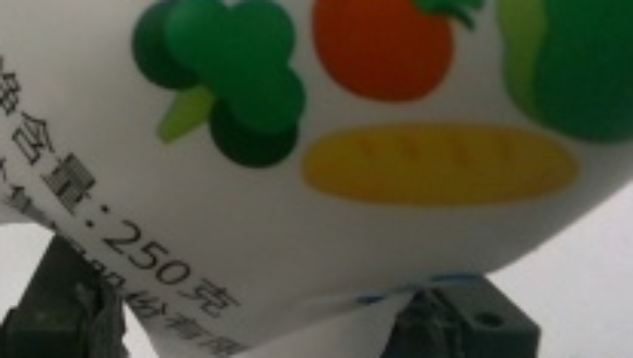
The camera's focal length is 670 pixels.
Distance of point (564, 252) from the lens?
227 millimeters
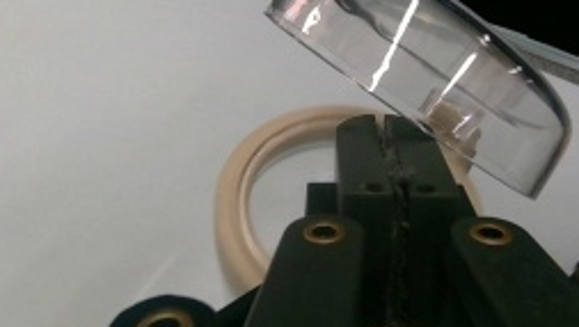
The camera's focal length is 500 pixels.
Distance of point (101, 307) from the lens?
220 millimeters
